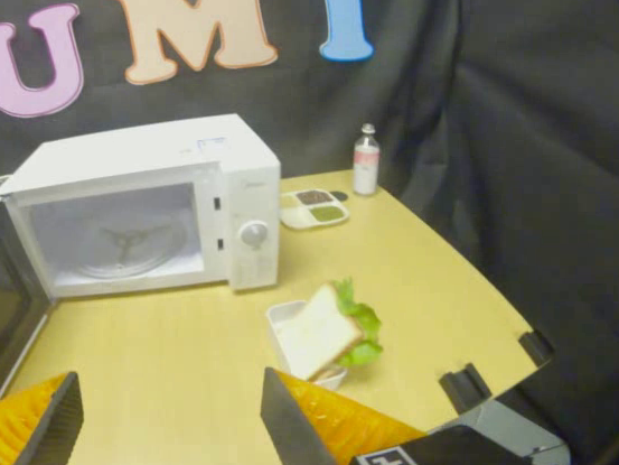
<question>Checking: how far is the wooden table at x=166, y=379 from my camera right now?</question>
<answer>43.3 cm</answer>
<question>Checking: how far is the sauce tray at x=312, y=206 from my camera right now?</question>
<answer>88.1 cm</answer>
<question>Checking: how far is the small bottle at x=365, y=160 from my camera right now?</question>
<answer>90.7 cm</answer>
